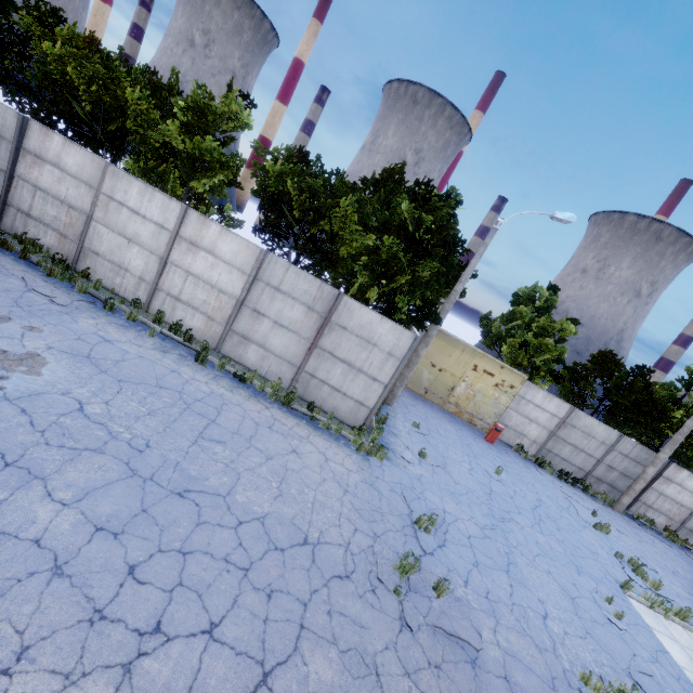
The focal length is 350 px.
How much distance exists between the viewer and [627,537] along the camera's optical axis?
15.8 metres

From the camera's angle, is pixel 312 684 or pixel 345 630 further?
pixel 345 630

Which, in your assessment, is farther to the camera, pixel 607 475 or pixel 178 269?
pixel 607 475

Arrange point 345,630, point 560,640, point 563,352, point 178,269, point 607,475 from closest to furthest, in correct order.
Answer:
point 345,630, point 560,640, point 178,269, point 607,475, point 563,352

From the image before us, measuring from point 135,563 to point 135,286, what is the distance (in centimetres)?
937

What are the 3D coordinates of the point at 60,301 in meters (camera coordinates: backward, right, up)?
(-9.36, -7.74, 1.21)

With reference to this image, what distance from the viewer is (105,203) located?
11.0 metres

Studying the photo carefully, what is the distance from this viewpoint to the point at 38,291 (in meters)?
9.15

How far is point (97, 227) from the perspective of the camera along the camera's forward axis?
1116cm

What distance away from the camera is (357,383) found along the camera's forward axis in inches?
443

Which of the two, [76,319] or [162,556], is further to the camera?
[76,319]

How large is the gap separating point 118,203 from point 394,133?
82.3 meters

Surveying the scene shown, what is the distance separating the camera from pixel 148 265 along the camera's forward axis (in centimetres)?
1122

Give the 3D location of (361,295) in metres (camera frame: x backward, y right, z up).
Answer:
(-12.89, 0.54, 1.91)

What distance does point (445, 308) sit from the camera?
14.5 m

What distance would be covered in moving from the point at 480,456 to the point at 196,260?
46.1 feet

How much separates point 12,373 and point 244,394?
4.89 m

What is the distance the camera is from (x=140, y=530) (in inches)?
197

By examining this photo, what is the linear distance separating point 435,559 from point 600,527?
11.6 m

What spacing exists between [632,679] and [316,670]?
7701mm

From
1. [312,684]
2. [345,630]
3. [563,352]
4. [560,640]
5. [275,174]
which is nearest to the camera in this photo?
[312,684]

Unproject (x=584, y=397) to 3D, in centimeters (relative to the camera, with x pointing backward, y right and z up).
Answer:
(-2291, 1571, -340)

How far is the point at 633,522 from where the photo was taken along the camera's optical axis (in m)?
18.7
